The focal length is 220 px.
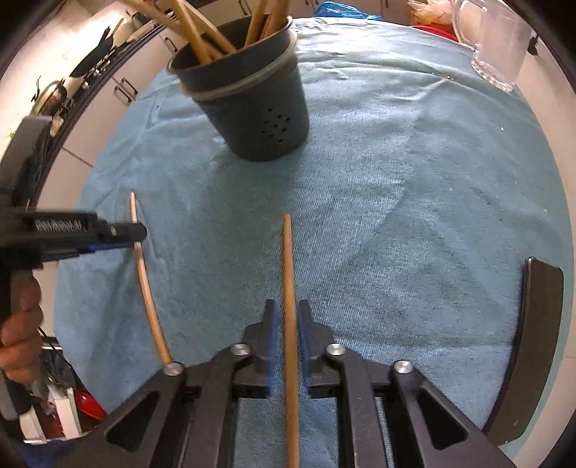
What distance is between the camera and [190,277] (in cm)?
15.8

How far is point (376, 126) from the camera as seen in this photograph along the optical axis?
152 mm

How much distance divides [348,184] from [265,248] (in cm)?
7.4

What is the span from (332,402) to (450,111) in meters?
0.269

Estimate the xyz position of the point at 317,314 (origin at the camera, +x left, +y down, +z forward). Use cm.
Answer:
(-2.1, 4.0, 13.1)

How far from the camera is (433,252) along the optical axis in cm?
12.1

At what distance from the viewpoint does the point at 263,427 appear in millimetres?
117

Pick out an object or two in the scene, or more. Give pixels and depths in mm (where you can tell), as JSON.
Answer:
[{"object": "wooden chopstick", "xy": [288, 273], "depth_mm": 131}, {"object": "clear glass mug", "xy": [500, 47]}, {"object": "dark grey utensil holder", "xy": [251, 97], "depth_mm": 102}]

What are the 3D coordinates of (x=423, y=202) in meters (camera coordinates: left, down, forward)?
(-0.097, -0.033, 0.130)

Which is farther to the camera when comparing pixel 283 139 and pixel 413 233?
pixel 283 139

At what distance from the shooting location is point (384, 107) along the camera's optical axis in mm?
155

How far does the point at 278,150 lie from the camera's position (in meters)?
0.158

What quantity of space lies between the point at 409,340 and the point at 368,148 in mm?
139

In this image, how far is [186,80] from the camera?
8.7 centimetres

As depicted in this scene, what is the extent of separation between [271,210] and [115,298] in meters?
0.184

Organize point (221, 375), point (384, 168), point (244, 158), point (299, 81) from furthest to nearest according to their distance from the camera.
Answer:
1. point (244, 158)
2. point (384, 168)
3. point (299, 81)
4. point (221, 375)

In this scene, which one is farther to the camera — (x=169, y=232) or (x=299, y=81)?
(x=169, y=232)

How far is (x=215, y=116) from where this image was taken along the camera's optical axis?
0.120 meters
